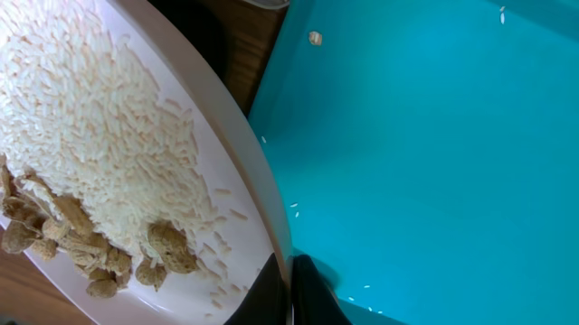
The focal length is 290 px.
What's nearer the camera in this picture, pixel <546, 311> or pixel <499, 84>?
Pixel <499, 84>.
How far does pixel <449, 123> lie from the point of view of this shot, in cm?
21.6 centimeters.
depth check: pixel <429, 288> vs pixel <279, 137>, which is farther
Pixel <429, 288>.
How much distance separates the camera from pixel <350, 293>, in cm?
29.3 centimeters.
